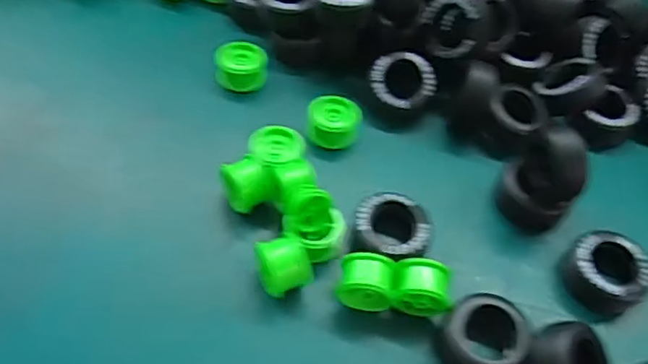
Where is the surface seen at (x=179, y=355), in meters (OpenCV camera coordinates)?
(-0.087, 0.105, 0.349)

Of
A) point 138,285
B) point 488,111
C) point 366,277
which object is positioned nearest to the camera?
point 366,277

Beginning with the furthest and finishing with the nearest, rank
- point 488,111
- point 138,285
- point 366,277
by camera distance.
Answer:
point 488,111 → point 138,285 → point 366,277

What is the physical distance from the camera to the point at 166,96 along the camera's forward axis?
17.32 inches

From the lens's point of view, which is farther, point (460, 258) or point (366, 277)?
point (460, 258)

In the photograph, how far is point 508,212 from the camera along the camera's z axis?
389 millimetres

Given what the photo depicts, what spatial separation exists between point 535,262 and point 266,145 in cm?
19.2

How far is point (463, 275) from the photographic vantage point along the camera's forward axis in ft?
1.20

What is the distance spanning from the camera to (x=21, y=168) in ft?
1.31

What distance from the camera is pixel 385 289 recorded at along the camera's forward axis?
330 millimetres

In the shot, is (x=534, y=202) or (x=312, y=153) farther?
(x=312, y=153)

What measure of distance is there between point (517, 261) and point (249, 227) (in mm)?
178

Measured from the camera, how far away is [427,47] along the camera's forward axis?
42.8cm

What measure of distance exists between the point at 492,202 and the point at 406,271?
0.10 metres

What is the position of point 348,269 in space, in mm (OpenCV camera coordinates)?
(14, 50, 332)

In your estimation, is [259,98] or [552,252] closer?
[552,252]

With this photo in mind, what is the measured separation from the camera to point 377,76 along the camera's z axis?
419mm

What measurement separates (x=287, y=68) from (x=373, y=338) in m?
0.22

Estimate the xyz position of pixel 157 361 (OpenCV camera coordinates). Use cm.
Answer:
(-10.1, 10.8, 34.7)

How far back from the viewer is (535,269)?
0.37 metres

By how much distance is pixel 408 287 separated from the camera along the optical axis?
0.33m

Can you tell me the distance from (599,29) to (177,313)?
37.3 centimetres

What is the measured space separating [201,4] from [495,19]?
0.797ft
